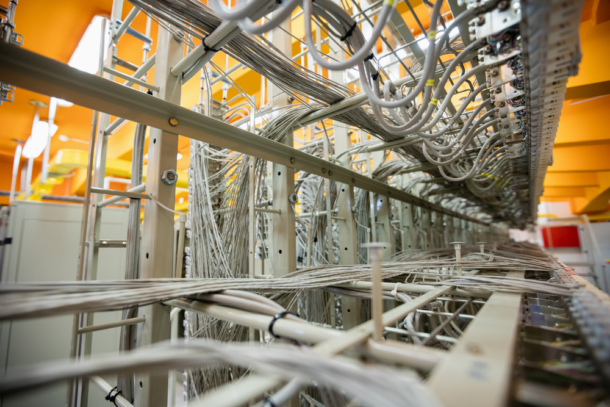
[INFO] the horizontal metal beam at (112, 324) size along longest axis: 15.6 cm.
[INFO] distance from the vertical rack post at (282, 175) to the horizontal metal beam at (112, 324): 59.5 cm.
